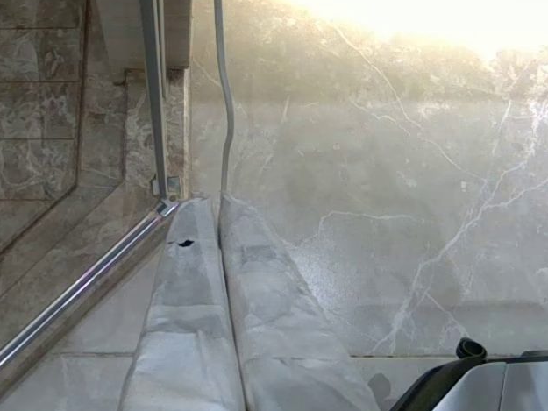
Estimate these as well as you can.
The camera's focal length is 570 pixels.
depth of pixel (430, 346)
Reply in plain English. From the viewpoint of this photo, pixel (430, 346) is 27.6 inches away.
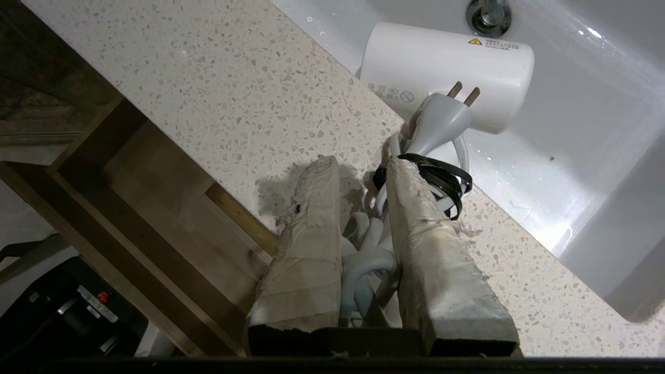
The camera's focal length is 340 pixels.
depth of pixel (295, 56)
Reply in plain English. From the viewpoint of this photo, pixel (295, 56) is 9.9 inches away.
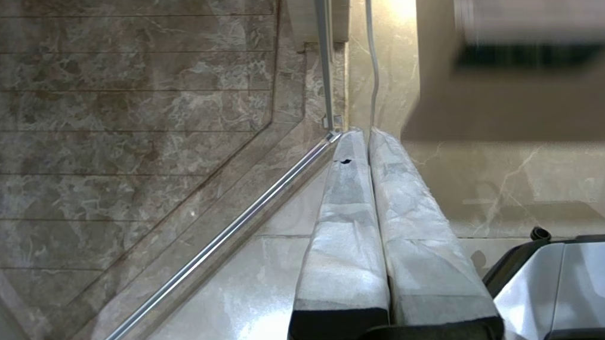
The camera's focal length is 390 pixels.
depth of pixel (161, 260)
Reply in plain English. From the viewpoint of this photo, pixel (161, 260) is 25.7 inches away.
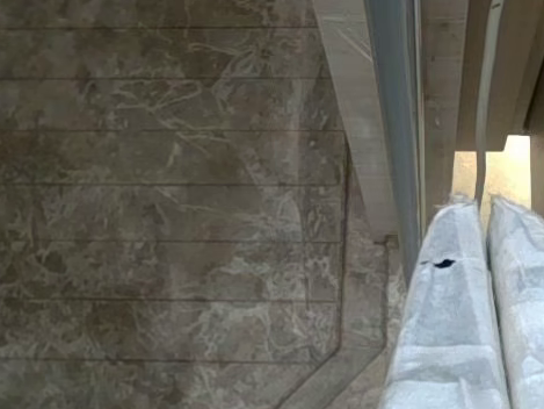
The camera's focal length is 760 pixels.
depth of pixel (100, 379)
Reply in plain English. From the viewpoint of this photo, pixel (100, 379) is 39.7 inches away.
